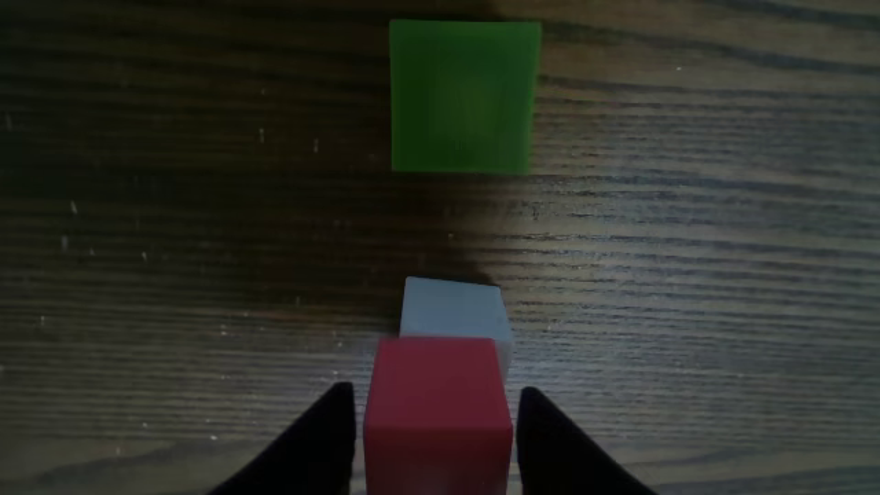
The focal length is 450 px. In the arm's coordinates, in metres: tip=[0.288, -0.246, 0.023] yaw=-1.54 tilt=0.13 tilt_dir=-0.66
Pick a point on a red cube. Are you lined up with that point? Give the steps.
Red cube: at (439, 421)
Spot straight below the gripper: (428, 331)
Gap right in the image ~ 0.000 m
Gap up in the image ~ 0.015 m (measured in the arm's xy plane; from this camera angle, the point appears below the landing spot)
Image right, in the arm's axes = (cos(yaw), sin(yaw)) = (cos(-1.54), sin(-1.54)) = (0.031, -1.000)
Image up, in the arm's axes = (-sin(yaw), cos(yaw)) = (1.000, 0.031)
Move = gap right * image right + gap up * image up = 0.000 * (0.031, -1.000) + 0.015 * (1.000, 0.031) = (0.015, 0.000) m
Target = tip + move = (0.288, -0.246) + (0.015, 0.000) = (0.303, -0.246) m
Length of the move = sqrt(0.015**2 + 0.000**2) = 0.015 m
Lined up (within 0.02 m)? 0.015 < 0.02, so yes
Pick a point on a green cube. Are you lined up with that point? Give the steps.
Green cube: at (462, 94)
Spot straight below the gripper: (428, 331)
Gap right in the image ~ 0.006 m
Gap up in the image ~ 0.066 m
Image right, in the arm's axes = (cos(yaw), sin(yaw)) = (cos(-1.54), sin(-1.54)) = (0.031, -1.000)
Image up, in the arm's axes = (-sin(yaw), cos(yaw)) = (1.000, 0.031)
Move = gap right * image right + gap up * image up = 0.006 * (0.031, -1.000) + 0.066 * (1.000, 0.031) = (0.066, -0.004) m
Target = tip + move = (0.288, -0.246) + (0.066, -0.004) = (0.354, -0.250) m
Length of the move = sqrt(0.066**2 + (-0.004)**2) = 0.066 m
Lined up (within 0.02 m)? 0.066 >= 0.02, so no
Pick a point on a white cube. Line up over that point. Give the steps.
White cube: at (457, 315)
Spot straight below the gripper: (428, 331)
Gap right in the image ~ 0.007 m
Gap up in the image ~ 0.017 m
Image right, in the arm's axes = (cos(yaw), sin(yaw)) = (cos(-1.54), sin(-1.54)) = (0.031, -1.000)
Image up, in the arm's axes = (-sin(yaw), cos(yaw)) = (1.000, 0.031)
Move = gap right * image right + gap up * image up = 0.007 * (0.031, -1.000) + 0.017 * (1.000, 0.031) = (0.017, -0.006) m
Target = tip + move = (0.288, -0.246) + (0.017, -0.006) = (0.305, -0.252) m
Length of the move = sqrt(0.017**2 + (-0.006)**2) = 0.018 m
Lined up already (within 0.02 m)? 0.018 < 0.02, so yes
